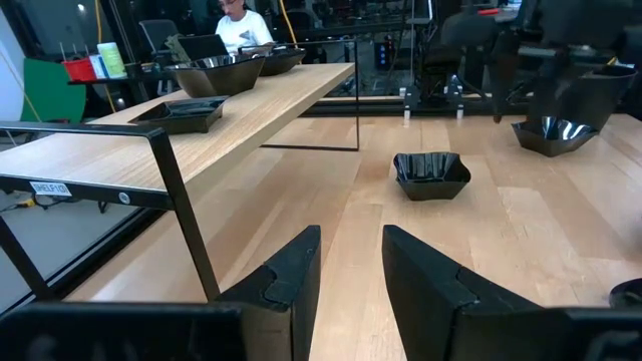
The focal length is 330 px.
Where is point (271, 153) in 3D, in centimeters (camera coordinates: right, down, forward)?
(-9.8, -5.5, 60.1)

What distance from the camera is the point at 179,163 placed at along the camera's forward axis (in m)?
0.202

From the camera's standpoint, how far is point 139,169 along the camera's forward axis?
0.200 metres

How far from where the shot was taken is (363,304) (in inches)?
10.70

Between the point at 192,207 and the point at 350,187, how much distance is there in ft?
0.965

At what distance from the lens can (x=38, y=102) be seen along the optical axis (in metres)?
3.240

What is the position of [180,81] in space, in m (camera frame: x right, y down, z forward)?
(-0.157, -0.111, 0.352)

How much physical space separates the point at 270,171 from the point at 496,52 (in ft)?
1.144

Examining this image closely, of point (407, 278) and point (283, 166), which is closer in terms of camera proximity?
point (407, 278)

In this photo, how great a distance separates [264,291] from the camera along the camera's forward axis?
6.2cm

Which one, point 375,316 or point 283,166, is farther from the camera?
point 283,166

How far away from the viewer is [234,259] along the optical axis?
340mm

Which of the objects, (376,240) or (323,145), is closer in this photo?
(376,240)

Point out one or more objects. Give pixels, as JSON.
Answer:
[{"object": "person", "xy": [241, 25]}]

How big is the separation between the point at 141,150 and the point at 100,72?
2837mm

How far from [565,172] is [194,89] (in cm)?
48.4

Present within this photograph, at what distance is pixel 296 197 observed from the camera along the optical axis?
1.466ft

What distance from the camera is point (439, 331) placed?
6.7 cm
